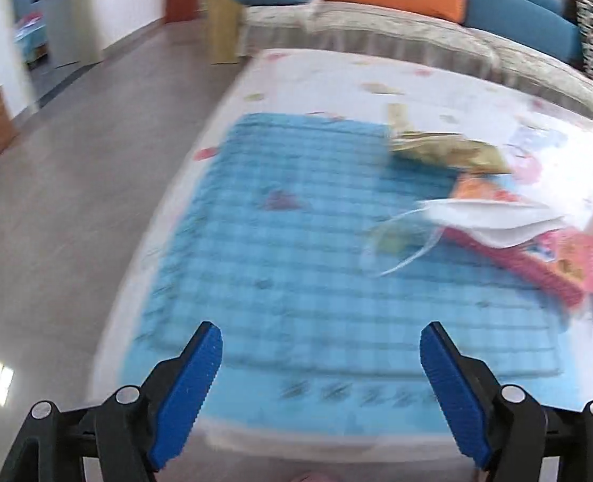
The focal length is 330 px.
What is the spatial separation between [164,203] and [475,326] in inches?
11.47

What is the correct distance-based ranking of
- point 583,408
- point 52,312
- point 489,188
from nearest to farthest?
point 583,408 < point 489,188 < point 52,312

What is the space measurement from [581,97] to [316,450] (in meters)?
1.632

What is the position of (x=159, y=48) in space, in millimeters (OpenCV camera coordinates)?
(-1089, -1492, 2080)

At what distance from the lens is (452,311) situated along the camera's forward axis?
0.225 meters

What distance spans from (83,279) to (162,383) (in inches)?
32.79

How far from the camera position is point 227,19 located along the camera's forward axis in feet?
4.812

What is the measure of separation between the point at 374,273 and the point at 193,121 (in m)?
1.200

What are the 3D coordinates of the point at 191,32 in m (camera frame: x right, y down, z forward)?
(-0.943, -1.803, 2.340)

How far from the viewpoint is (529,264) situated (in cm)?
23.4

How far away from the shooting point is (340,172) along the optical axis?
32.8 cm

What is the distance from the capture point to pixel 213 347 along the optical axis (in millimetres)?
105

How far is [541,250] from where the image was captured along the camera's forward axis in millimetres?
233

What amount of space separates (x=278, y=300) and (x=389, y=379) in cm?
9.4

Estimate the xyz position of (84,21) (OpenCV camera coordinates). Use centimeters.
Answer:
(-170.1, -170.9, 172.6)

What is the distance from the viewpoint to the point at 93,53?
1.977m

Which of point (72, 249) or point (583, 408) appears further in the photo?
point (72, 249)

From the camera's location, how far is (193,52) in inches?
74.63

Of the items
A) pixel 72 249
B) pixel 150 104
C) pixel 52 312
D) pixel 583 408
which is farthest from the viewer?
pixel 150 104

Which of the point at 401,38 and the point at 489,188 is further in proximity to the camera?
the point at 401,38

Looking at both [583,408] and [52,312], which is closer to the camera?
[583,408]

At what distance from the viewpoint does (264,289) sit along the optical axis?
238mm

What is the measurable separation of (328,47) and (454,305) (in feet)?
3.679
